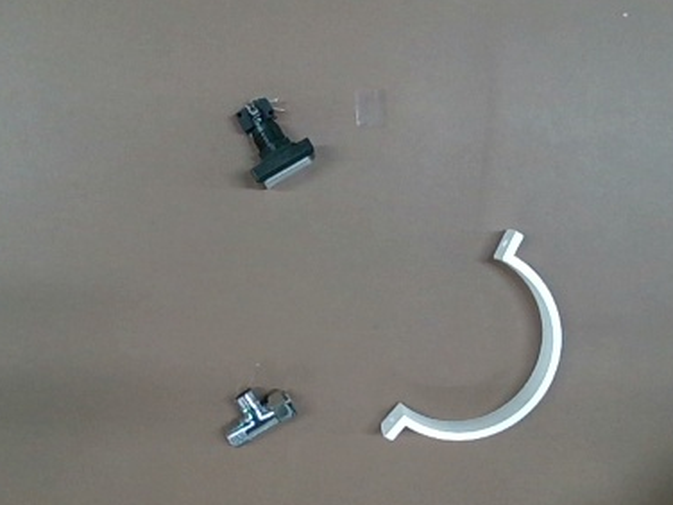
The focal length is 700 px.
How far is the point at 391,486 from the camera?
0.579 metres

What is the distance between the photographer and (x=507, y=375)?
0.579m

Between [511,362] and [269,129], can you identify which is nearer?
[269,129]

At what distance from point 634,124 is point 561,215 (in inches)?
3.66

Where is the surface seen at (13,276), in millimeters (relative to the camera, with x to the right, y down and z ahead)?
(-257, 19, 538)

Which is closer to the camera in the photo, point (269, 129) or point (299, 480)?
point (269, 129)

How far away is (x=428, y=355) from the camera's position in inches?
22.52

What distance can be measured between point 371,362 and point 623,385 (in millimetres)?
214

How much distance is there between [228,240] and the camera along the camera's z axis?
550mm

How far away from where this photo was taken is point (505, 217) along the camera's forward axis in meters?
0.568

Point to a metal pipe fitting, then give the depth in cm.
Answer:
(258, 414), 54.5 cm

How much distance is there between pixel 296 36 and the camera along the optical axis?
1.774 ft

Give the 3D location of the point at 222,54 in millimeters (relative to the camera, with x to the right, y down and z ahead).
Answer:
(-88, -153, 537)

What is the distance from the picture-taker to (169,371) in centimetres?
55.5

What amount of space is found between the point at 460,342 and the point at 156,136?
0.295 metres

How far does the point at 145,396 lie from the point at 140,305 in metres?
0.075

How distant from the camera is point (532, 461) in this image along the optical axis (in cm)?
58.8
